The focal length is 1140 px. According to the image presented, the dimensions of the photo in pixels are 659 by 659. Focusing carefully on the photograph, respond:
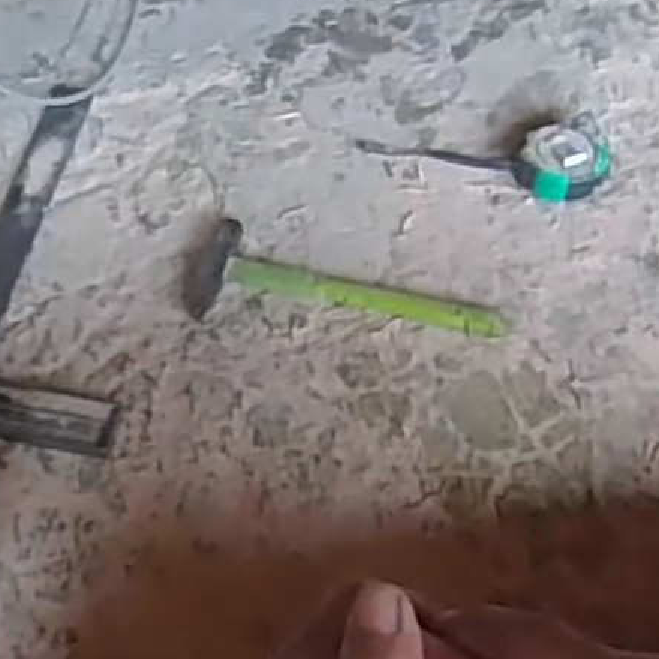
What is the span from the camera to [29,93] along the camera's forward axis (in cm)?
101.9

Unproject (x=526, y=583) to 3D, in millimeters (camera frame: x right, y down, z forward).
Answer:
(130, 168, 792)

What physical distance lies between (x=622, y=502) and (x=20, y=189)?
0.533 metres

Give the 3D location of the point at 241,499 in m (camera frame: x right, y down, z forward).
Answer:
(-0.062, 0.119, 0.809)

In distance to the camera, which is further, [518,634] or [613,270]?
[613,270]

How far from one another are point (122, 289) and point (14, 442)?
0.153 metres

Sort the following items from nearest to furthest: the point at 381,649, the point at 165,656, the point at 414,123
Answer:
the point at 381,649 → the point at 165,656 → the point at 414,123

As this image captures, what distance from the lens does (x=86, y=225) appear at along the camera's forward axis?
938mm

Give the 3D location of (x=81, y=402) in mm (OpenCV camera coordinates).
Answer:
(-184, 54, 841)

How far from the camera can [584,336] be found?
0.879m

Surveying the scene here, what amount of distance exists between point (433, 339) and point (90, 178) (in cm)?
32.9

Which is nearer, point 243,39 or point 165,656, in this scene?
point 165,656

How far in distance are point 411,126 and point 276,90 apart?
127 millimetres

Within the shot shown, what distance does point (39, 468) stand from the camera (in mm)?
818

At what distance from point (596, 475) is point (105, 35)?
0.601 metres

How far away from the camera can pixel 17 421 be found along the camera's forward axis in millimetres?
828

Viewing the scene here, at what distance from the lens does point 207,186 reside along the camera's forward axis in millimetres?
961

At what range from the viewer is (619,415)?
848 mm

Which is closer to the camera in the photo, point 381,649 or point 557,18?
point 381,649

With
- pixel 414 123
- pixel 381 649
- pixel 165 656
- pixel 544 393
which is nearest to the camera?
pixel 381 649

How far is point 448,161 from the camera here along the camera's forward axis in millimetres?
969

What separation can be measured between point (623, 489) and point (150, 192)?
442 millimetres

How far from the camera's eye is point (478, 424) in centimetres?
83.8
